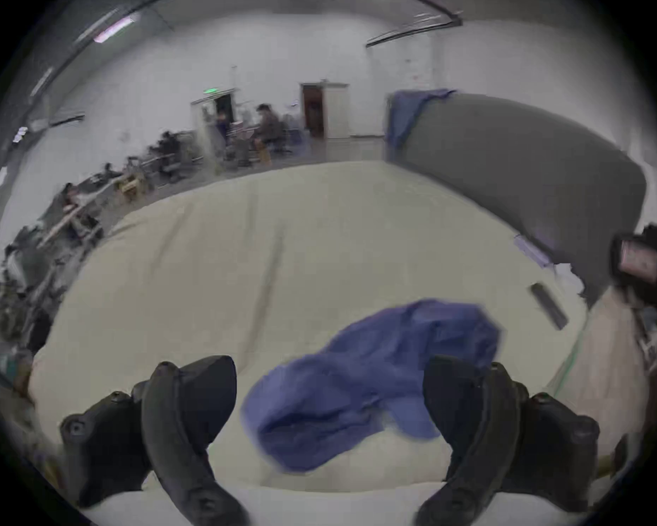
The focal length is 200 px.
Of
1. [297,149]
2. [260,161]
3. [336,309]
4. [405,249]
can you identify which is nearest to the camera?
[336,309]

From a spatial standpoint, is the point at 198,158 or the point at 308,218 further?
the point at 198,158

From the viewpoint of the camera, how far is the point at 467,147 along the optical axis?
25.64 inches

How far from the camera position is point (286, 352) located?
12.25 inches

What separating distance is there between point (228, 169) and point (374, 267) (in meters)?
4.198

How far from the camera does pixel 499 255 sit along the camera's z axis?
1.559 feet

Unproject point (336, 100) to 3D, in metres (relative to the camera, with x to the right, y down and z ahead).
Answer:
(0.284, -5.613, 5.470)

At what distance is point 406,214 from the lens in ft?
2.161

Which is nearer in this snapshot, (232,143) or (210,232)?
(210,232)

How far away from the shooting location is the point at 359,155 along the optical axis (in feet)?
13.805

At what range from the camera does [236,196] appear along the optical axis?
865 millimetres

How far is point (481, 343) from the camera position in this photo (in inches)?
6.80

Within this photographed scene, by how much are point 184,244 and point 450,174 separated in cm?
117.7

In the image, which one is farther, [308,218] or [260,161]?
[260,161]

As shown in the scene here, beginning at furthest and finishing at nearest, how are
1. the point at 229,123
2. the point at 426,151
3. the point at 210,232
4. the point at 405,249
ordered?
the point at 229,123
the point at 426,151
the point at 210,232
the point at 405,249

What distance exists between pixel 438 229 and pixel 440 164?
0.525 metres

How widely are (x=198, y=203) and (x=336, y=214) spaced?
731 mm

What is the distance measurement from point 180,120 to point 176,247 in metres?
7.174

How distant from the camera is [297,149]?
4836 millimetres

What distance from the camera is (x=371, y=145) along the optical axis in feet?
18.689

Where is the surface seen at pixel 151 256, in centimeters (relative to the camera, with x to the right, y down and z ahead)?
(-62.8, -2.2, 53.1)

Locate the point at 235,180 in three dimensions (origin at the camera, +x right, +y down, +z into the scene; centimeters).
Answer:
(-58.8, -52.4, 111.9)

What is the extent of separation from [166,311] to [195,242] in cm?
29.1
